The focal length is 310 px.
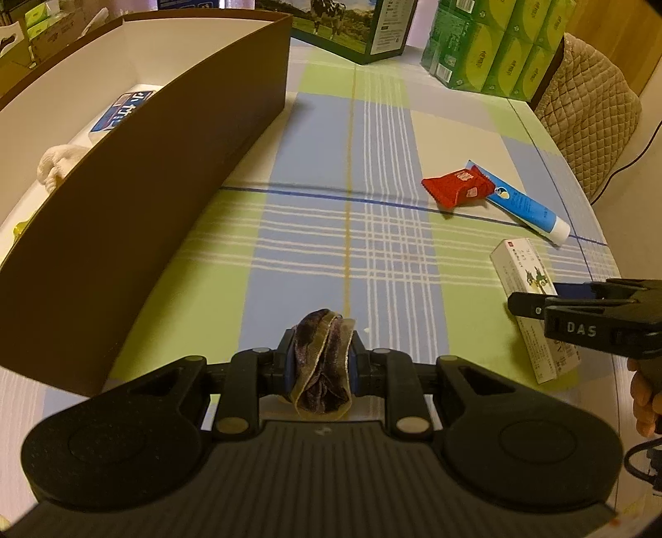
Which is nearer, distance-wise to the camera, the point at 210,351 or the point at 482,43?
the point at 210,351

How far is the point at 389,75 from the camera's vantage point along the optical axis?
406mm

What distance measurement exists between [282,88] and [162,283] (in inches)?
9.03

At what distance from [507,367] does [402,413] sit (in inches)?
7.66

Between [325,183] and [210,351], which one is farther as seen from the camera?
[325,183]

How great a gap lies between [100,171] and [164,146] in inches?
2.01

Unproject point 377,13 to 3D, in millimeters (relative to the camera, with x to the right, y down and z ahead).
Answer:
(77, -357, 333)

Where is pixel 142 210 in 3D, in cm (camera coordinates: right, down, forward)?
(-10.7, -3.1, 15.9)

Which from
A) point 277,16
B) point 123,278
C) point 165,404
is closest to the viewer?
point 165,404

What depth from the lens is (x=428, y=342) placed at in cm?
20.6

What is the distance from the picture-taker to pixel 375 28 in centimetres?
35.9

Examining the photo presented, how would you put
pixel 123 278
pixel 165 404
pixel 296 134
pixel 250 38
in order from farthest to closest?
pixel 296 134
pixel 250 38
pixel 123 278
pixel 165 404

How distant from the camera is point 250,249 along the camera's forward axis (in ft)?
0.746

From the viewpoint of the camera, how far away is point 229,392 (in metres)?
0.071

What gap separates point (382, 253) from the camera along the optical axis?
24.0cm

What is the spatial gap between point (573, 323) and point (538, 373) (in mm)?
80

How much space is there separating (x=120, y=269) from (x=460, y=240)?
26.5 centimetres

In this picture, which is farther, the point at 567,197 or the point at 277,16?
the point at 567,197

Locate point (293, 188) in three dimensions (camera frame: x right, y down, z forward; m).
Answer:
(-0.026, -0.063, 0.262)

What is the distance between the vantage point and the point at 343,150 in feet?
0.972

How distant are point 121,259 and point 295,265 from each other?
0.399ft

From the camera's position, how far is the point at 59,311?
0.109 meters

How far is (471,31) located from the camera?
32.3cm
